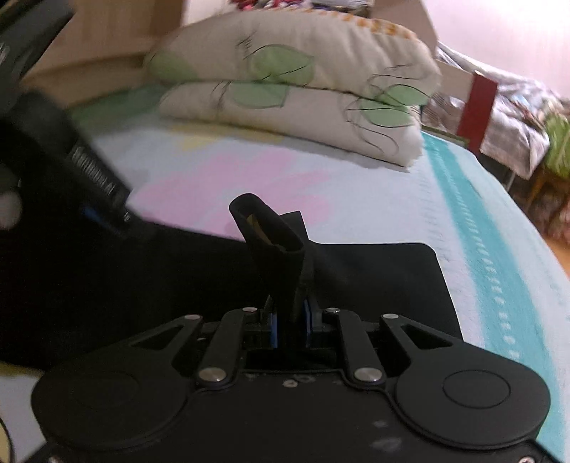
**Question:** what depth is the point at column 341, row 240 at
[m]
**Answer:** Around 0.279m.

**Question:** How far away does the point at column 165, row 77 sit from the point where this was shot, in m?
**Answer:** I'd estimate 0.518m.

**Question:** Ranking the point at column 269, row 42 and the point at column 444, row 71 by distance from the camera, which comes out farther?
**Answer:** Probably the point at column 444, row 71.

